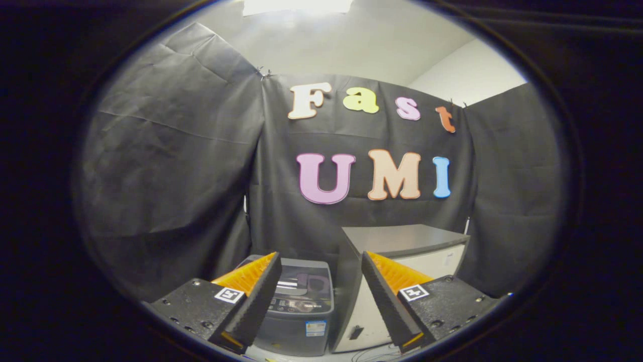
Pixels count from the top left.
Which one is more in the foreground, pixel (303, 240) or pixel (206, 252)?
It looks like pixel (206, 252) is nearer.
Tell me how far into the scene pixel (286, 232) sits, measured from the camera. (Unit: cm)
68.7 centimetres.
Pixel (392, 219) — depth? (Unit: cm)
Roughly 73.2 centimetres from the viewpoint.
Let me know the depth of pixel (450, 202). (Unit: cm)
It's roughly 79.3 centimetres from the lens.
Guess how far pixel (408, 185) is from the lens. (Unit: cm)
Its depth is about 76.9 centimetres.
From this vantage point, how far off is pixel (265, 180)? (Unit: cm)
Somewhere near 70.1 centimetres.
